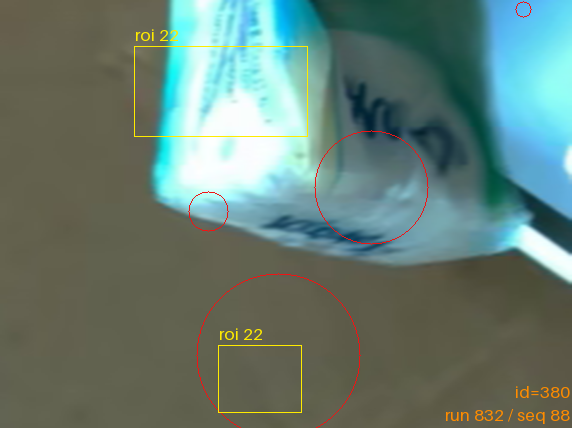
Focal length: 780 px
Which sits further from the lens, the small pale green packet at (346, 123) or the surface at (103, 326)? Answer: the surface at (103, 326)
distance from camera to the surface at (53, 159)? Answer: around 23.2 cm
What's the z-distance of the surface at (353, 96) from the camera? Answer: around 9.4 cm
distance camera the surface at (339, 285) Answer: around 24.7 cm
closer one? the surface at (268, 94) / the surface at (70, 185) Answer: the surface at (268, 94)
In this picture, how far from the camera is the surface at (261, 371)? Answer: around 22.6 cm
